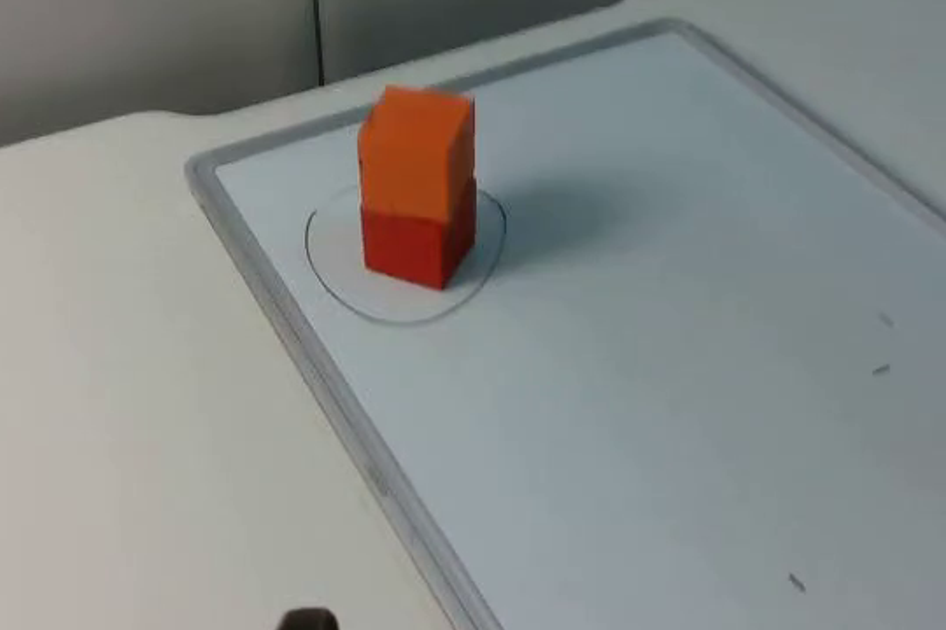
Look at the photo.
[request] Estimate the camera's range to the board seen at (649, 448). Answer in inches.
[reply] 20.7 in from the camera.
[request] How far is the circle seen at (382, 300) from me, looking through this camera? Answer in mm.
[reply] That's 604 mm.
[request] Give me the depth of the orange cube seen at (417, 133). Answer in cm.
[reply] Close to 54.7 cm.
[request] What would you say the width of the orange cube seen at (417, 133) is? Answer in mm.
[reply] Just about 63 mm.
